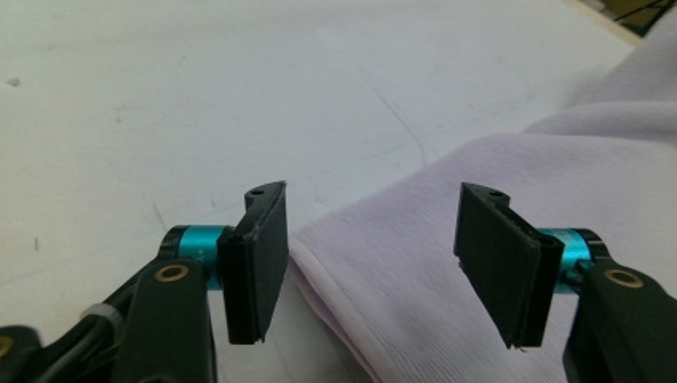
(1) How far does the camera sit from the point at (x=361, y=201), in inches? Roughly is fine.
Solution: About 7 in.
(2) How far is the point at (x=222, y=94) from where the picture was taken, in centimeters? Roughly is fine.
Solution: I'd estimate 20 cm.
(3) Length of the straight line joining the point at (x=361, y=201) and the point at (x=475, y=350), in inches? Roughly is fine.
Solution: Just about 3 in.
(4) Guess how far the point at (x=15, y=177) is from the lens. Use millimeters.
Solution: 147 mm, roughly.
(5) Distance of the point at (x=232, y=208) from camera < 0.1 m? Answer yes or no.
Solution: no
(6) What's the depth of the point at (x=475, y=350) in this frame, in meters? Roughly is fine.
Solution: Looks like 0.14 m.
